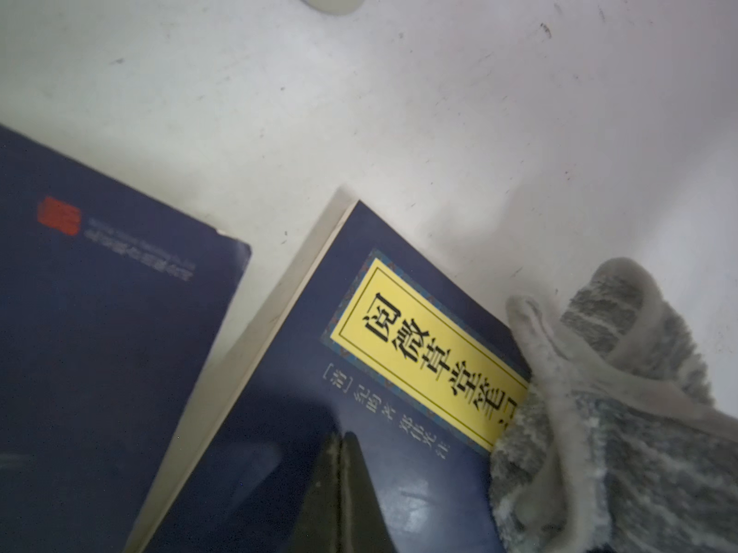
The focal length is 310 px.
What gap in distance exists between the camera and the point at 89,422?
0.227ft

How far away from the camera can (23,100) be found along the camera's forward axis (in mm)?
69

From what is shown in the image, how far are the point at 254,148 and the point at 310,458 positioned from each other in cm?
9.2

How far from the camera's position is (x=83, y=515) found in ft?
0.22

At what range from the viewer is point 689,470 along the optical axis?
92 millimetres

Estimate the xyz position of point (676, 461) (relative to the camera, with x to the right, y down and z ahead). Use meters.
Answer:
(0.086, 0.048, 0.094)

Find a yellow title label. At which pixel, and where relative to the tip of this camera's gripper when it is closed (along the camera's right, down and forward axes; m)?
(425, 355), offset (0.028, -0.023, 0.020)

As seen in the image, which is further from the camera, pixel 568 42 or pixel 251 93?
pixel 568 42

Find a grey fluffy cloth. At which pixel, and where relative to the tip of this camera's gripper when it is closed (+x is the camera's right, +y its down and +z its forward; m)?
[623,432], offset (0.087, -0.004, 0.009)

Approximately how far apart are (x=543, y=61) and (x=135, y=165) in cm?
18.0

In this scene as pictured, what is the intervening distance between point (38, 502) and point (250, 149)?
3.81 inches

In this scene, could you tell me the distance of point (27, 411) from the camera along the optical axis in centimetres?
6.4

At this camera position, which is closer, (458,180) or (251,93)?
(251,93)

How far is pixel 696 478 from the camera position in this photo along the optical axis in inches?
3.58

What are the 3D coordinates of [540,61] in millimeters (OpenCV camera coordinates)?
(82, -97, 155)

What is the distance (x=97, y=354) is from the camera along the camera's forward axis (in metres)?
0.07

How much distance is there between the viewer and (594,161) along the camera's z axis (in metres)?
0.17

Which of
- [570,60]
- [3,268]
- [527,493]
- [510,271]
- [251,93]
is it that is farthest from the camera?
[570,60]

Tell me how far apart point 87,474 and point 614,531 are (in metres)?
0.15
